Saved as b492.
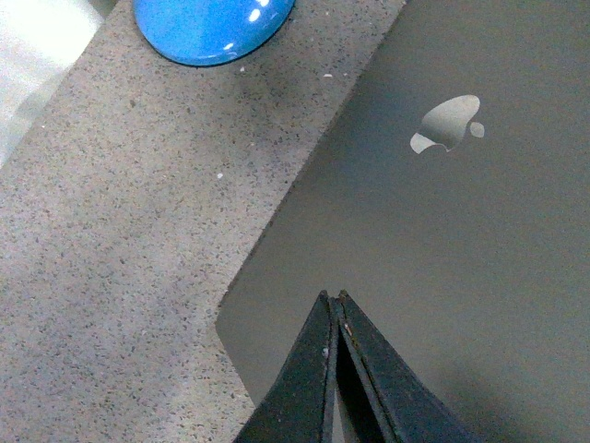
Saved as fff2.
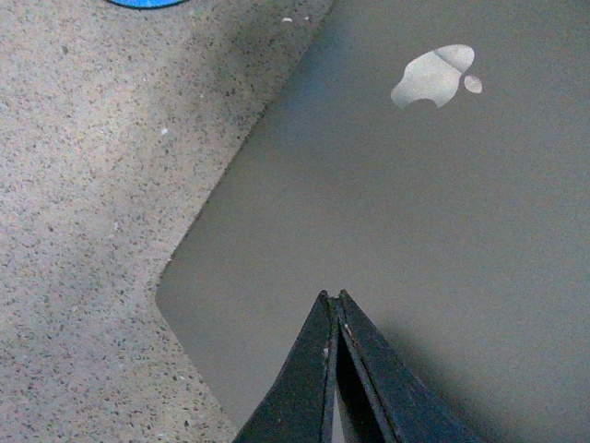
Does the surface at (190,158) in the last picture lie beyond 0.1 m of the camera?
Yes
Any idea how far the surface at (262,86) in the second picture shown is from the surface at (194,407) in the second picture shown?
0.185 m
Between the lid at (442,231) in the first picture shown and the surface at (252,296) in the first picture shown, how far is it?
0.124 m
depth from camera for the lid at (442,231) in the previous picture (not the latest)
0.216 m
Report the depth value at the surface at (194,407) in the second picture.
0.191 m
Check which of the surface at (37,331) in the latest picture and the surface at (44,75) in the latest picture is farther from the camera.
The surface at (44,75) in the latest picture
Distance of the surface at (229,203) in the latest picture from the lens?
0.208 m
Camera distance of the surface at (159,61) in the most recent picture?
0.238 m
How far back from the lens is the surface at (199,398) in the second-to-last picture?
0.235 m
